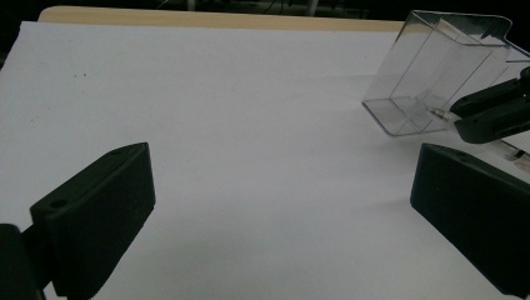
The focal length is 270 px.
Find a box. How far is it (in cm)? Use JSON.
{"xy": [438, 69], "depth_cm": 21.9}
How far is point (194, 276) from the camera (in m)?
0.156
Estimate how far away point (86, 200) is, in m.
0.062
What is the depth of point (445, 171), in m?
0.080
